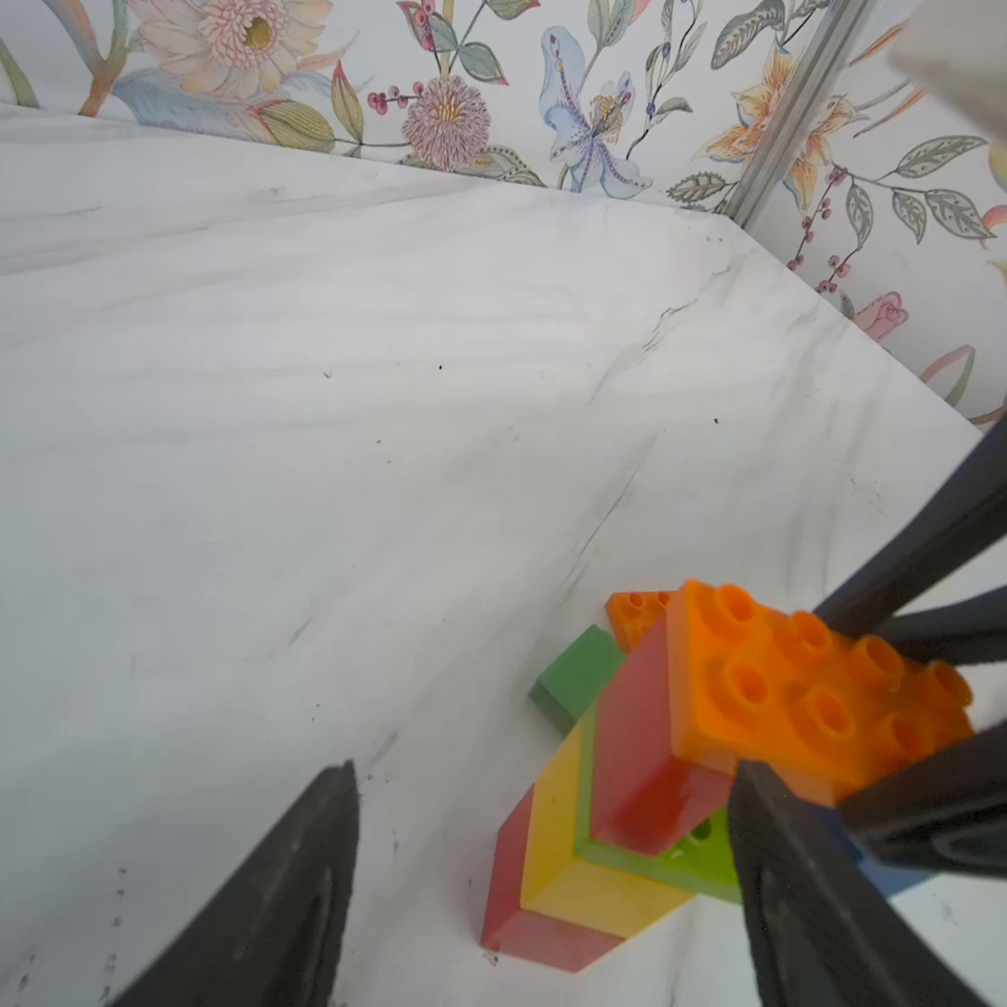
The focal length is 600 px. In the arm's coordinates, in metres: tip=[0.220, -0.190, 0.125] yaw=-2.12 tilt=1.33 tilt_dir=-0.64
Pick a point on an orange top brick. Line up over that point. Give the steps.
Orange top brick: pixel (800, 698)
Where the gripper would land: (407, 968)
Offset right in the picture ≈ 0.038 m
Offset up in the picture ≈ 0.012 m
Picture right, in the arm's axes = (cos(yaw), sin(yaw)) = (cos(-2.12), sin(-2.12)) = (-0.522, -0.853)
Picture up, in the arm's axes = (-sin(yaw), cos(yaw)) = (0.853, -0.522)
Move = offset right × picture right + offset up × picture up = 0.038 × (-0.522, -0.853) + 0.012 × (0.853, -0.522) = (-0.010, -0.039) m
Target = tip + move = (0.220, -0.190) + (-0.010, -0.039) = (0.210, -0.229) m
Distance to move = √((-0.010)² + (-0.039)²) = 0.040 m
Lined up to begin with (within 0.02 m)? 0.040 ≥ 0.02, so no
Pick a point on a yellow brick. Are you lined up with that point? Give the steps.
Yellow brick: pixel (612, 901)
Where the gripper would land: (407, 968)
Offset right in the picture ≈ 0.035 m
Offset up in the picture ≈ 0.002 m
Picture right, in the arm's axes = (cos(yaw), sin(yaw)) = (cos(-2.12), sin(-2.12)) = (-0.522, -0.853)
Picture up, in the arm's axes = (-sin(yaw), cos(yaw)) = (0.853, -0.522)
Move = offset right × picture right + offset up × picture up = 0.035 × (-0.522, -0.853) + 0.002 × (0.853, -0.522) = (-0.017, -0.031) m
Target = tip + move = (0.220, -0.190) + (-0.017, -0.031) = (0.203, -0.221) m
Distance to move = √((-0.017)² + (-0.031)²) = 0.035 m
Lined up (within 0.02 m)? 0.035 ≥ 0.02, so no
